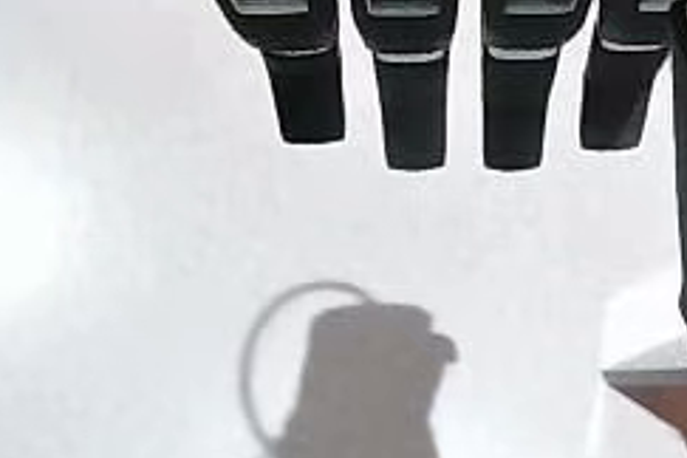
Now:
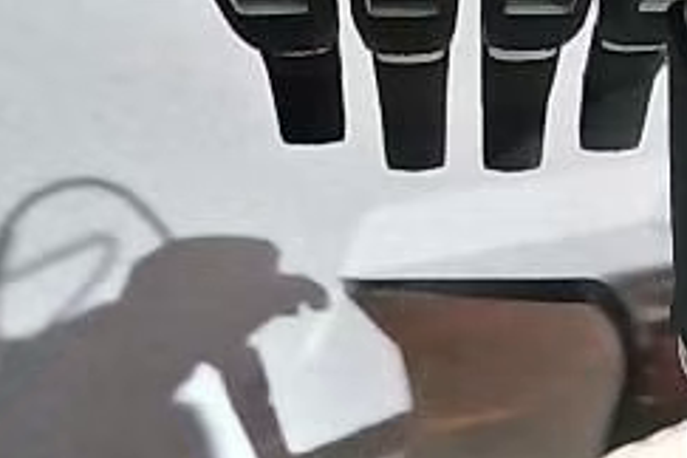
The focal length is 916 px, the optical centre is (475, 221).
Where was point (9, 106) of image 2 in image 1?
[276, 277]
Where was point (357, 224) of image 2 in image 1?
[602, 317]
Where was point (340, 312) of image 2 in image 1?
[611, 405]
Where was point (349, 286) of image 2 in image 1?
[611, 379]
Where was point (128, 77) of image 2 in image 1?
[370, 225]
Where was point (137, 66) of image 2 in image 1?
[375, 213]
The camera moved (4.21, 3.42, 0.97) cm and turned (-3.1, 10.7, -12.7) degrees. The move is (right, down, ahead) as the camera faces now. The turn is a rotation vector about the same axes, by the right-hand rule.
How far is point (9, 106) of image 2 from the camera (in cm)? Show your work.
In image 1: (276, 277)
Lens distortion: small
Without the rotation = (276, 277) rotated by (3.1, -10.7, 12.7) degrees = (86, 162)
Parallax in x = 86 - 9 = 77 px
Pixels from centre = 86 - 475 = -389 px
Depth = (focal length * move right - pixels from centre * move ahead) / parallax = (916 * 4.21 - (-389) * 0.97) / 77 = (3856.36 - (-377.33)) / 77 = 4233.69 / 77 = 55.0 cm
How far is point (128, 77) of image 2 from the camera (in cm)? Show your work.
In image 1: (370, 225)
Lens distortion: small
Without the rotation = (370, 225) rotated by (3.1, -10.7, 12.7) degrees = (199, 131)
Parallax in x = 199 - 128 = 71 px
Pixels from centre = 199 - 475 = -276 px
Depth = (focal length * move right - pixels from centre * move ahead) / parallax = (916 * 4.21 - (-276) * 0.97) / 71 = (3856.36 - (-267.72)) / 71 = 4124.08 / 71 = 58.1 cm
